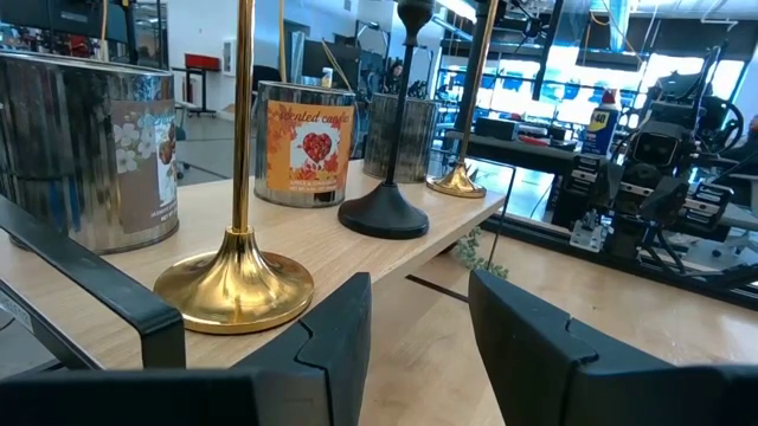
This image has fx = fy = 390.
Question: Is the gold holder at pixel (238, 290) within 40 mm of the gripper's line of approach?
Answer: No.

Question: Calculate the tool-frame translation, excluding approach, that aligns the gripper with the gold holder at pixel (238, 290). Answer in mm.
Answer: 66 mm left, 21 mm down.

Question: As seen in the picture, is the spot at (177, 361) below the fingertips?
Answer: Yes.

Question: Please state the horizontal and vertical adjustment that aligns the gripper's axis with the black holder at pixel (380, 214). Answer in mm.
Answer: 12 mm left, 34 mm down.

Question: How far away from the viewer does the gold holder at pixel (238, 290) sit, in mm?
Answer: 148 mm.

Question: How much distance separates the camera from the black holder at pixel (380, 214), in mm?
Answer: 266 mm.

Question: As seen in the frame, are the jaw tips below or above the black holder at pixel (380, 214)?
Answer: Below.

